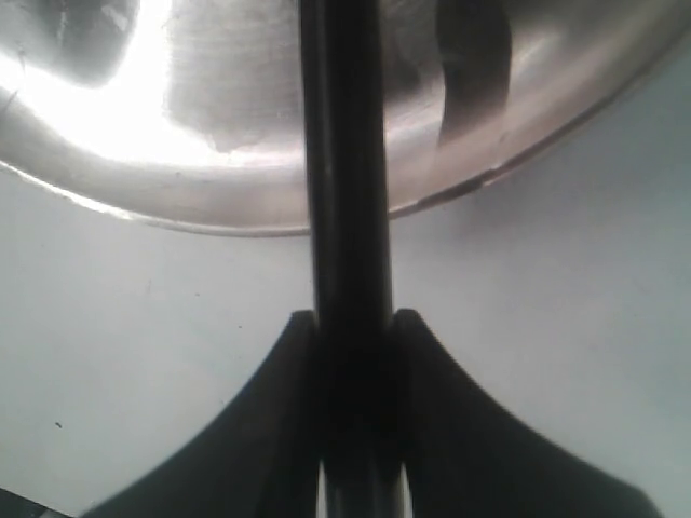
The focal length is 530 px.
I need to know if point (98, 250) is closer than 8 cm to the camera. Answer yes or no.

No.

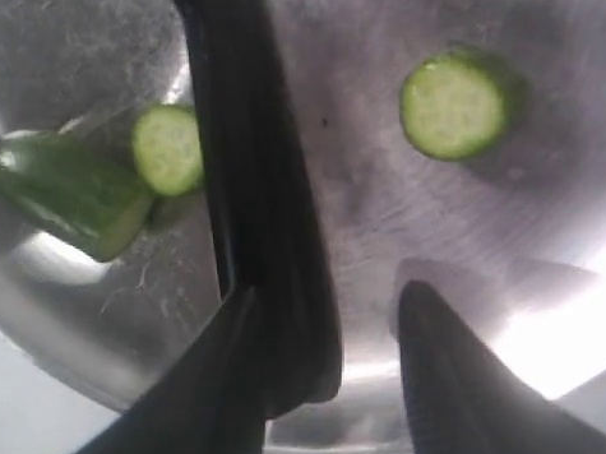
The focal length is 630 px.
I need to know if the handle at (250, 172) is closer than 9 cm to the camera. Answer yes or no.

No.

